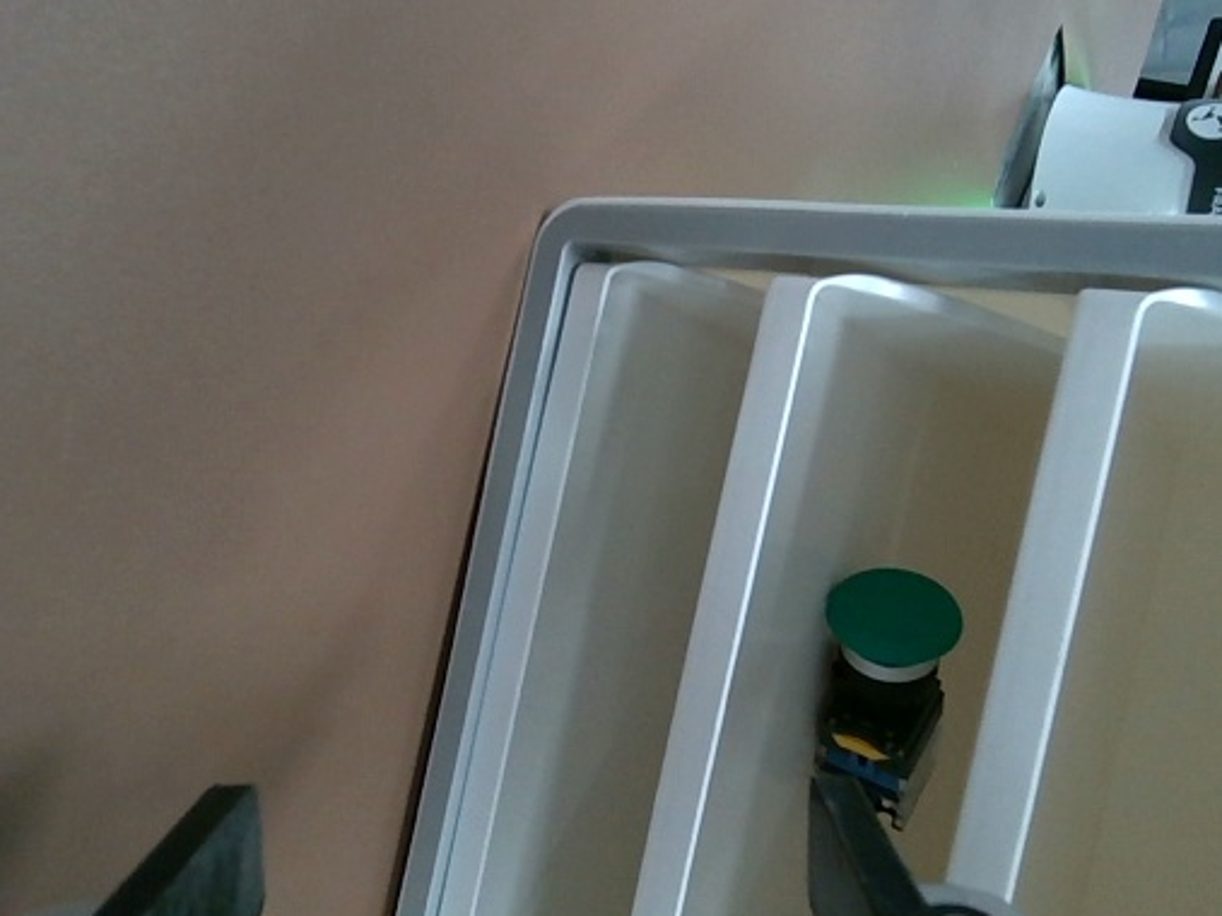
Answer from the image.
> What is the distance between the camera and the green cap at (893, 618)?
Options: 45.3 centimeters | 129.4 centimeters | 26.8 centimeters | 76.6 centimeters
26.8 centimeters
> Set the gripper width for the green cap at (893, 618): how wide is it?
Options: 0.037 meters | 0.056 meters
0.037 meters
